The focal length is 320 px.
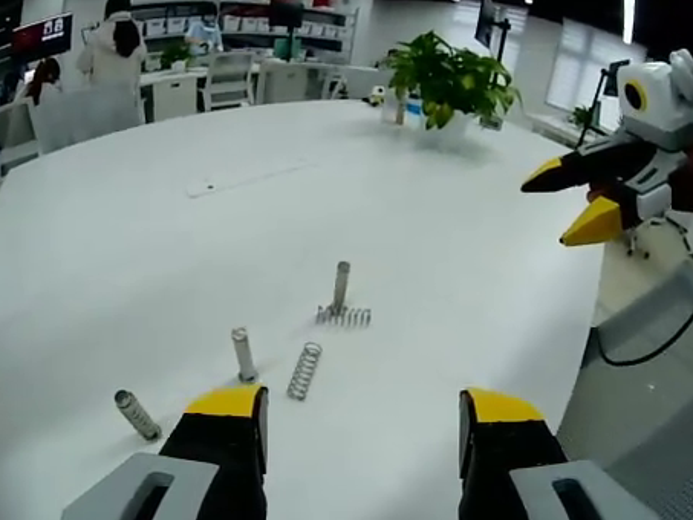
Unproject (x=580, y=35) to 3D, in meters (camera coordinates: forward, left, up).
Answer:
(3.391, -3.903, 3.785)

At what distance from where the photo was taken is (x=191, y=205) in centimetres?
45.8

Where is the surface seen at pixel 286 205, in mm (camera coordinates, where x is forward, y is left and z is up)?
(486, 92, 82)

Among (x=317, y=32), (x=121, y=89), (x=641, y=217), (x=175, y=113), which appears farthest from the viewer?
(x=317, y=32)

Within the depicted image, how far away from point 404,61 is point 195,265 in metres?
0.747

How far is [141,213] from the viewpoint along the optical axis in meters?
0.426

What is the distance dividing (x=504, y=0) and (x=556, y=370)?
670.1cm

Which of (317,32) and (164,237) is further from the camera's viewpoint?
(317,32)

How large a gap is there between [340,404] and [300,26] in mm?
4636

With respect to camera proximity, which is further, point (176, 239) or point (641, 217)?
point (176, 239)

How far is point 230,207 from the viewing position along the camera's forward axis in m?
0.465

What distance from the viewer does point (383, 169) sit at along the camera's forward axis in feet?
2.178

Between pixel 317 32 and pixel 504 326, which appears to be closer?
pixel 504 326

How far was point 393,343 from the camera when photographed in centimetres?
29.7

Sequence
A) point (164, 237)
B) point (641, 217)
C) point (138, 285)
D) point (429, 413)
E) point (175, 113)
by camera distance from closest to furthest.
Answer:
point (641, 217), point (429, 413), point (138, 285), point (164, 237), point (175, 113)

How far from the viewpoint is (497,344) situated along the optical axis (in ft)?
0.991

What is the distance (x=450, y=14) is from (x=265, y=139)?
257.56 inches

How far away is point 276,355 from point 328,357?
0.150 feet

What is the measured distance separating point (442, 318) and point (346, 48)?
718.1 centimetres

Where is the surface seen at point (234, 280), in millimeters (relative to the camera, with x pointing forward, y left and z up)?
(341, 123, -23)

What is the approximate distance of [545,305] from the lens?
36.0 cm

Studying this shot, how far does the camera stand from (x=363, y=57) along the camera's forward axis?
6.398 metres

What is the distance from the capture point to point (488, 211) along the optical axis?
559 mm
